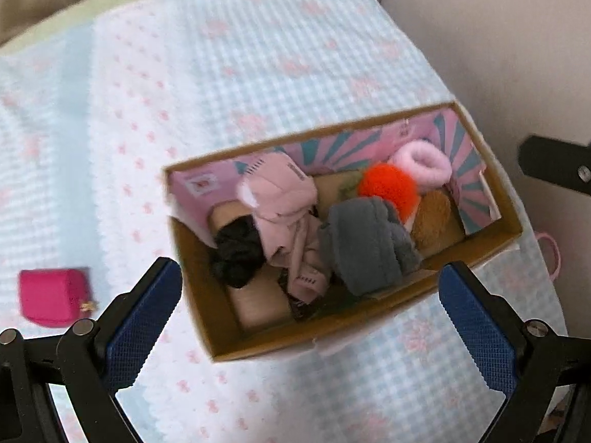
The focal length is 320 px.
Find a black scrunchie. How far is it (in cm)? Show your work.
Position in the image: (239, 256)
Edge pixels: (228, 224), (244, 286)
Size in the image = √((244 − 228)² + (286 − 224)²) = 64 px
Physical size ≈ 5.9 cm
Distance = focal length × physical size / size in the image = 320 × 5.9 / 64 = 29.5 cm
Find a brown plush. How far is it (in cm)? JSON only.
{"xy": [437, 230], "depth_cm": 32.1}
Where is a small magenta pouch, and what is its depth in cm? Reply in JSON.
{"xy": [54, 297], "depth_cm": 25.0}
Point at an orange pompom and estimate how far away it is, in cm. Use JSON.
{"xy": [383, 180], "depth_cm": 29.3}
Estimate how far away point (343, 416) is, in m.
0.245
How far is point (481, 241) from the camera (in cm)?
27.9
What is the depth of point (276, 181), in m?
0.267
